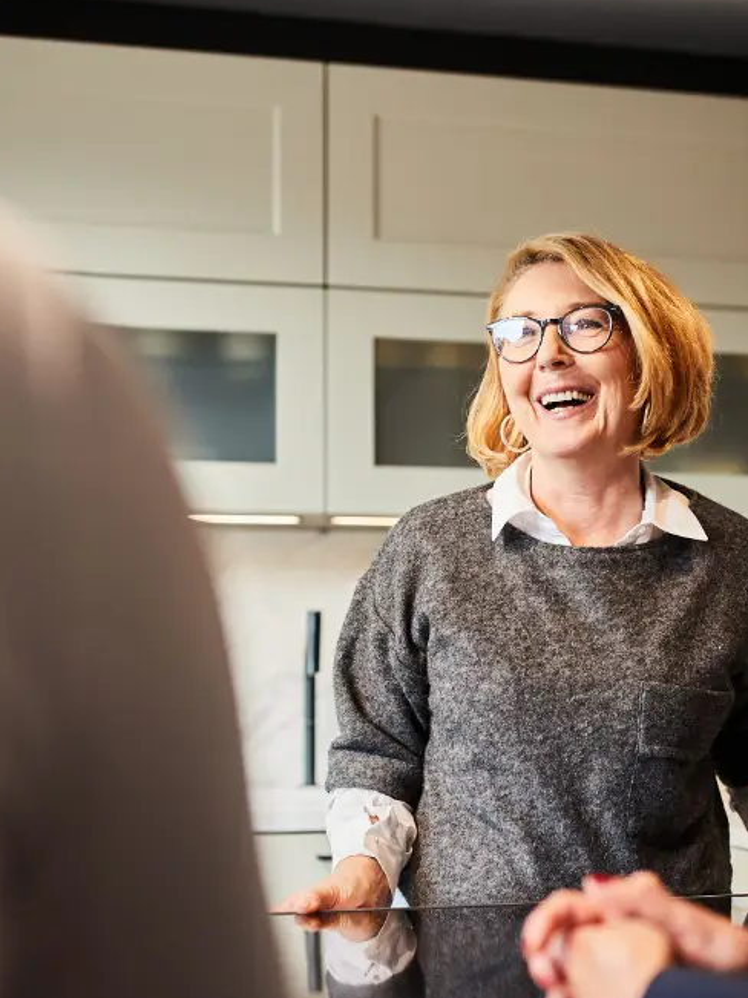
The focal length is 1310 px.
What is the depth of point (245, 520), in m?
2.785
